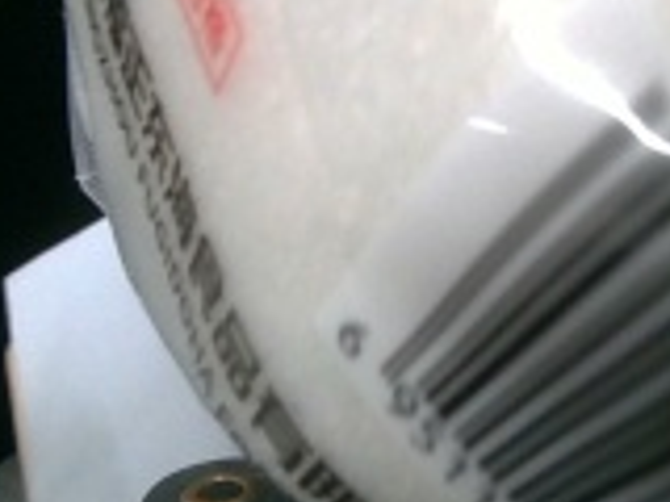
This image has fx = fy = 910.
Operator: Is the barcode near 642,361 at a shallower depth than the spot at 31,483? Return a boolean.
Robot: True
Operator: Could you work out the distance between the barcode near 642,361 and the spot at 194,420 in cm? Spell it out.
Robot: Twenty-five centimetres
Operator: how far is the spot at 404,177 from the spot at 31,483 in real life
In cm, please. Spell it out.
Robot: Twenty-nine centimetres
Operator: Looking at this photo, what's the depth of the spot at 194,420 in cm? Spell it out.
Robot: Twenty-nine centimetres
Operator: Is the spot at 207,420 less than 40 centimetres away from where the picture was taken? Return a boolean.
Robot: True
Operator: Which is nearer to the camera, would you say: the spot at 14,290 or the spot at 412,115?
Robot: The spot at 412,115
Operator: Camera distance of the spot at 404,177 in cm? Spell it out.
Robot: Five centimetres
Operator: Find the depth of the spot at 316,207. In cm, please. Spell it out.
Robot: Five centimetres
